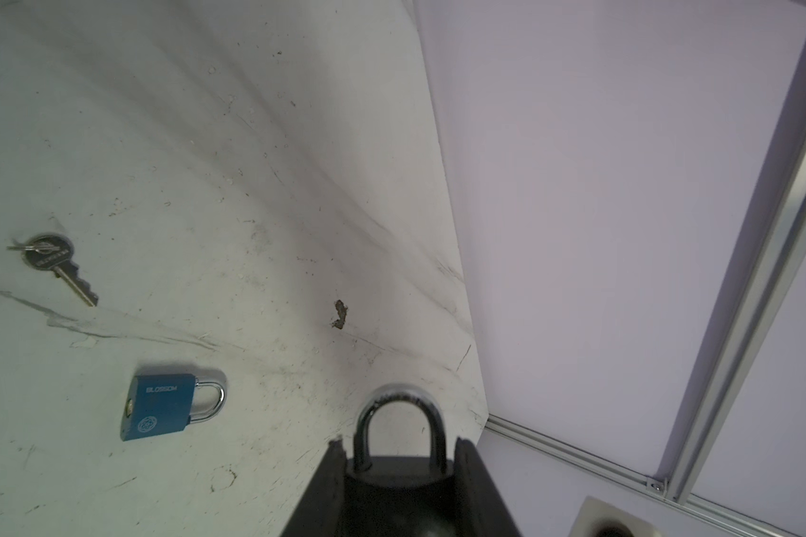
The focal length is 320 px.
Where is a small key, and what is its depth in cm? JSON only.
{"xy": [54, 261], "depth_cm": 17.6}
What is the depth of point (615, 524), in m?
0.137
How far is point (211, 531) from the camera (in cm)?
26.8
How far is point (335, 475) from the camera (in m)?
0.080
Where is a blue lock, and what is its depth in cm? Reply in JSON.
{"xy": [159, 404], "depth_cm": 21.3}
